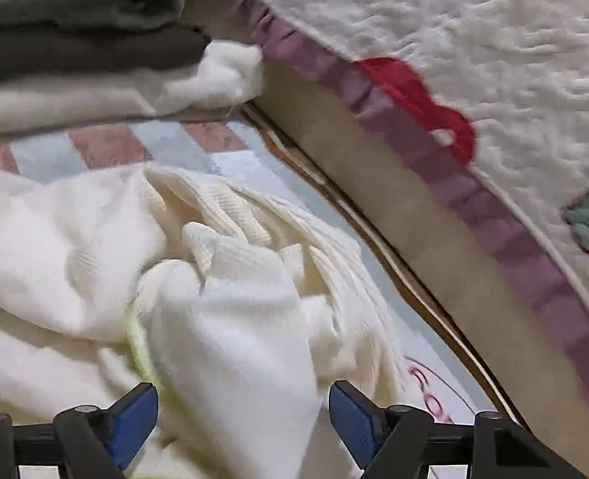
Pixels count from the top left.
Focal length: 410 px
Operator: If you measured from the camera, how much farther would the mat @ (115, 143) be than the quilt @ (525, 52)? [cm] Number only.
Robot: 6.5
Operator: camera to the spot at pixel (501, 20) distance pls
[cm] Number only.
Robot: 32.6
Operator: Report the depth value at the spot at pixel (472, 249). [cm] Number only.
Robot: 40.4
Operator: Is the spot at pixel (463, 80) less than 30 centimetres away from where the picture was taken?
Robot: Nope.
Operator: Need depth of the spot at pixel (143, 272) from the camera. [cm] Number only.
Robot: 16.4
